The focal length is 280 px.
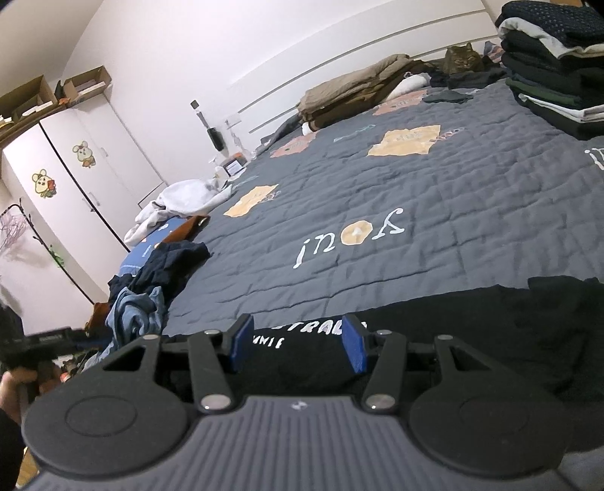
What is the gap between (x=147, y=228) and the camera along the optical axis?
116.9 centimetres

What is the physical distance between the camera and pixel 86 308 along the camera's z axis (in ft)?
6.204

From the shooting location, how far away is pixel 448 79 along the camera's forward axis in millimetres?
877

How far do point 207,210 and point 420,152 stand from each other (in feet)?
2.880

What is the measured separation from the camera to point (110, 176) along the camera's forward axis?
6.348ft

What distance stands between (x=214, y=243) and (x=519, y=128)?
33.51 inches

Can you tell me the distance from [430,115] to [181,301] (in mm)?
907

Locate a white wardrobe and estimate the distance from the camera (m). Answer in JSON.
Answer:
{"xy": [76, 181], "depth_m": 1.636}

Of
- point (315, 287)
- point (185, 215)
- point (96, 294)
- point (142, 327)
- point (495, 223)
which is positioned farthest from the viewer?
point (96, 294)

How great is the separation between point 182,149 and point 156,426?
2.494 m

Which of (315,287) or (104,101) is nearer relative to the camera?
(315,287)

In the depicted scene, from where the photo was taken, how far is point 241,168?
1.939 metres

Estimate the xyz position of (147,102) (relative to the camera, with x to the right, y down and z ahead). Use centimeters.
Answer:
(-130.2, -129.7, 189.6)

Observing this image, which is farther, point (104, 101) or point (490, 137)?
point (104, 101)

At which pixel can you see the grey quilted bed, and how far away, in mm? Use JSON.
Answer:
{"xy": [415, 189], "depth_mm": 475}

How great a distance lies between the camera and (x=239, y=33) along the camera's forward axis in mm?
1385

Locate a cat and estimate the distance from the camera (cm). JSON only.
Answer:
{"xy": [462, 57], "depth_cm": 81.2}

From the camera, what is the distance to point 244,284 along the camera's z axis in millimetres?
526

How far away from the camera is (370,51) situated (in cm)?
122.5

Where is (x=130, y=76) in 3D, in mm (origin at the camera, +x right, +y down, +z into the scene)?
(-1459, -1529, 1745)
